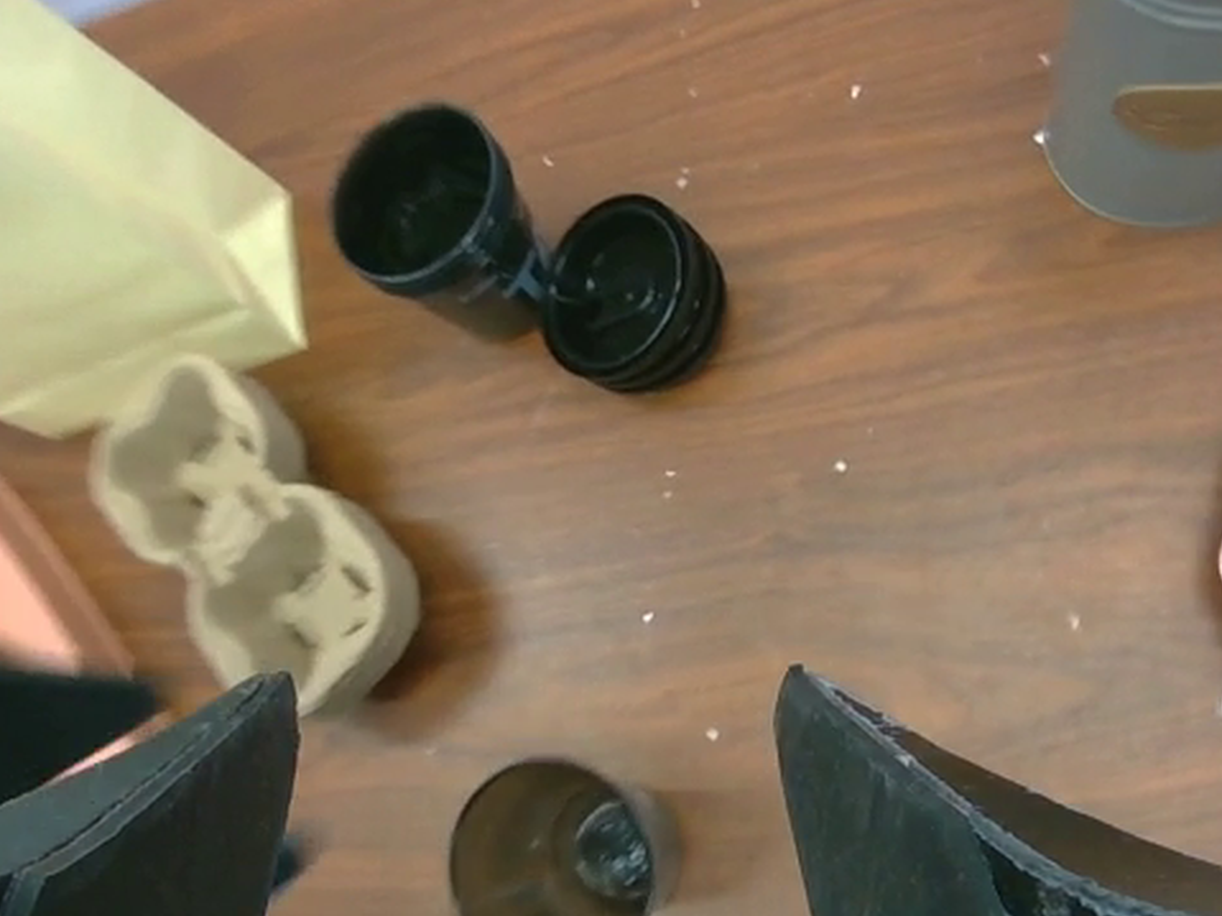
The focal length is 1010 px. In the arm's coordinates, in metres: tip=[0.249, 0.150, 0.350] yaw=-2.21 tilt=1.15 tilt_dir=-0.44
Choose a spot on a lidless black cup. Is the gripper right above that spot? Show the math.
Lidless black cup: pixel (427, 210)
Spot straight below the gripper: (842, 769)
Gap right in the image: about -0.182 m
Gap up in the image: about 0.285 m
Image right, in the arm's axes = (cos(yaw), sin(yaw)) = (cos(-2.21), sin(-2.21)) = (-0.597, -0.803)
Image up, in the arm's axes = (-sin(yaw), cos(yaw)) = (0.803, -0.597)
Move = gap right * image right + gap up * image up = -0.182 * (-0.597, -0.803) + 0.285 * (0.803, -0.597) = (0.338, -0.024) m
Goal = tip + move = (0.249, 0.150) + (0.338, -0.024) = (0.587, 0.126) m
Distance to move = sqrt(0.338^2 + (-0.024)^2) = 0.339 m
Lined up (within 0.02 m)? 0.339 >= 0.02, so no
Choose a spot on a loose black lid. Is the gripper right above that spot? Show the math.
Loose black lid: pixel (633, 287)
Spot straight below the gripper: (842, 769)
Gap right in the image: about -0.079 m
Gap up in the image: about 0.233 m
Image right, in the arm's axes = (cos(yaw), sin(yaw)) = (cos(-2.21), sin(-2.21)) = (-0.597, -0.803)
Image up, in the arm's axes = (-sin(yaw), cos(yaw)) = (0.803, -0.597)
Move = gap right * image right + gap up * image up = -0.079 * (-0.597, -0.803) + 0.233 * (0.803, -0.597) = (0.234, -0.076) m
Goal = tip + move = (0.249, 0.150) + (0.234, -0.076) = (0.483, 0.074) m
Distance to move = sqrt(0.234^2 + (-0.076)^2) = 0.246 m
Lined up (within 0.02 m)? 0.246 >= 0.02, so no
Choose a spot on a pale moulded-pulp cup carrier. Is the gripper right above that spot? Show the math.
Pale moulded-pulp cup carrier: pixel (289, 572)
Spot straight below the gripper: (842, 769)
Gap right in the image: about -0.274 m
Gap up in the image: about 0.105 m
Image right, in the arm's axes = (cos(yaw), sin(yaw)) = (cos(-2.21), sin(-2.21)) = (-0.597, -0.803)
Image up, in the arm's axes = (-sin(yaw), cos(yaw)) = (0.803, -0.597)
Move = gap right * image right + gap up * image up = -0.274 * (-0.597, -0.803) + 0.105 * (0.803, -0.597) = (0.248, 0.157) m
Goal = tip + move = (0.249, 0.150) + (0.248, 0.157) = (0.497, 0.307) m
Distance to move = sqrt(0.248^2 + 0.157^2) = 0.294 m
Lined up (within 0.02 m)? 0.294 >= 0.02, so no
